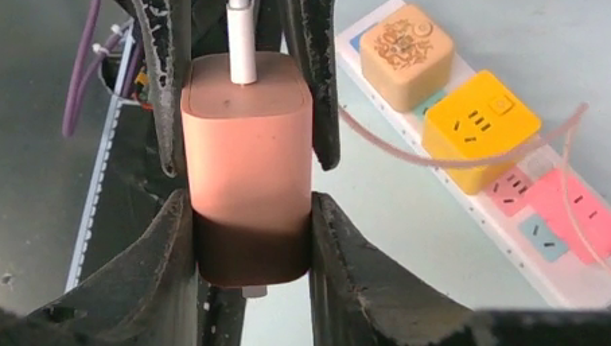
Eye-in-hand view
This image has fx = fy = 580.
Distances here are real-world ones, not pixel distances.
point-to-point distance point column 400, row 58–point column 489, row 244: 16.5cm
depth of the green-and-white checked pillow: no green-and-white checked pillow in this image
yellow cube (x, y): column 482, row 112
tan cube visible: yes
